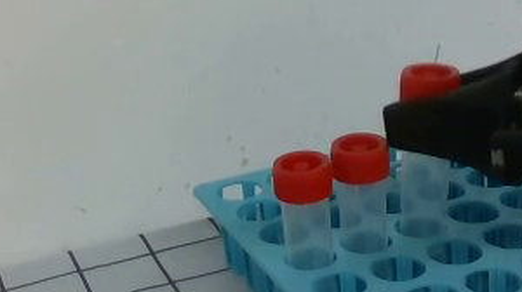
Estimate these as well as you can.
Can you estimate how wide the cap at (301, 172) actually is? approx. 28 mm
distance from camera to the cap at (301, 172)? approx. 514 mm
